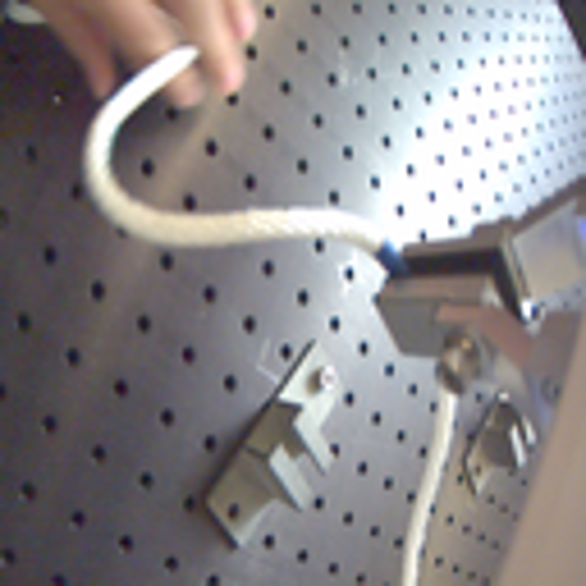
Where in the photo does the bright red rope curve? The rope is white rather than red, and it curves in the upper left.
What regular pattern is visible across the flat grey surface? Rows of small round holes
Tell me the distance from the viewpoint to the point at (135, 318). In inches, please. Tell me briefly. Estimated at 8.4 in.
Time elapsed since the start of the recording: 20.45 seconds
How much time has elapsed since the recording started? 20.45 seconds
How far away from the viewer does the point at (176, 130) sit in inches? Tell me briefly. 8.9 in from the camera.
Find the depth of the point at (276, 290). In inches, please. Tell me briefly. It's about 10.1 in away.
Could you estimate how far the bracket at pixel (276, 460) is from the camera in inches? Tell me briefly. Maybe 8.7 in.
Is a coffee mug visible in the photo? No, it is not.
